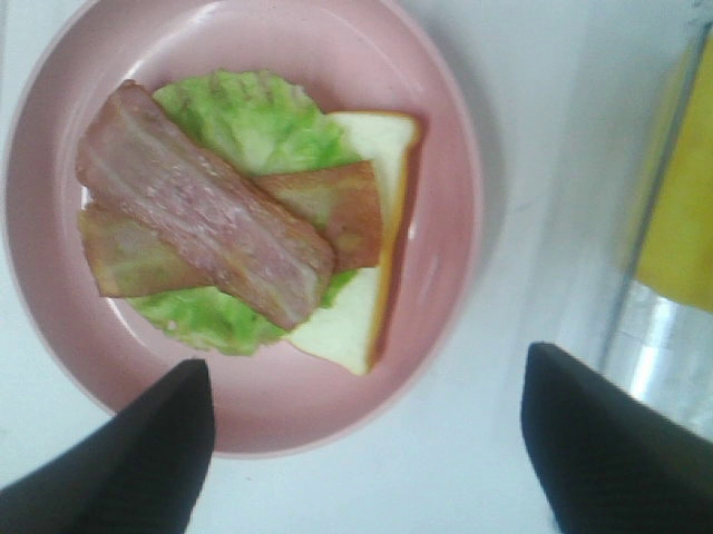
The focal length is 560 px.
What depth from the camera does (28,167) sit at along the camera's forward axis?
9.73 inches

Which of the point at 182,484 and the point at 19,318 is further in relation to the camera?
the point at 19,318

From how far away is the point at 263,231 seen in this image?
221mm

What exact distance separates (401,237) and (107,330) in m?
0.147

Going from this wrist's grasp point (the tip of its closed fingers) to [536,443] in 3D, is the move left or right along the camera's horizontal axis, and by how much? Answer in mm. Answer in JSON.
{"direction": "right", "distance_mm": 36}

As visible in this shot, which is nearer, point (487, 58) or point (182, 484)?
point (182, 484)

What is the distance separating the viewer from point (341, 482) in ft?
0.887

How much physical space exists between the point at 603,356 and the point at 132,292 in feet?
0.665

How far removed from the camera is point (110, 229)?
0.234m

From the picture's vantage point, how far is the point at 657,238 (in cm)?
17.6

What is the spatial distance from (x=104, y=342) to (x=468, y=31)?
8.45 inches

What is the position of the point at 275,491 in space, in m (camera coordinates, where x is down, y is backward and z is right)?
(0.121, -0.277, -0.040)

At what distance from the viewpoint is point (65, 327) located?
255mm

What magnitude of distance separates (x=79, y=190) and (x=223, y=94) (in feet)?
0.306

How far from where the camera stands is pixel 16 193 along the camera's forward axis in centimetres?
24.5

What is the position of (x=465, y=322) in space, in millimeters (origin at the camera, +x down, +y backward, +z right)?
(34, -250, 49)

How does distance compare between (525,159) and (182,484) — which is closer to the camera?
(182,484)

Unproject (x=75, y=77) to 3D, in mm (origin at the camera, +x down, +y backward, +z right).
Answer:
(-75, -247, -123)

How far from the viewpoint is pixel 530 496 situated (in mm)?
256

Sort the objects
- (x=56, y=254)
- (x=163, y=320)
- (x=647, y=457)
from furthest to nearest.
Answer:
(x=56, y=254), (x=163, y=320), (x=647, y=457)

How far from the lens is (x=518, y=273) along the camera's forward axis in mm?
243

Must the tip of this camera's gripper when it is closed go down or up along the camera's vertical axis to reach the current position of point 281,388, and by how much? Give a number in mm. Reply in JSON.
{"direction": "down", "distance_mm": 35}

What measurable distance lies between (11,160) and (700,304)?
0.263 m

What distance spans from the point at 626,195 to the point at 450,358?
10.2 centimetres

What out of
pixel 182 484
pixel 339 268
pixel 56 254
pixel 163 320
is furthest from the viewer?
pixel 56 254

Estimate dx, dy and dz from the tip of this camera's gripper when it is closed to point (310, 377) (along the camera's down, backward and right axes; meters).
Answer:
(0.028, -0.134, -0.021)

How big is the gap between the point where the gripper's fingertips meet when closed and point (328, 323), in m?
0.113
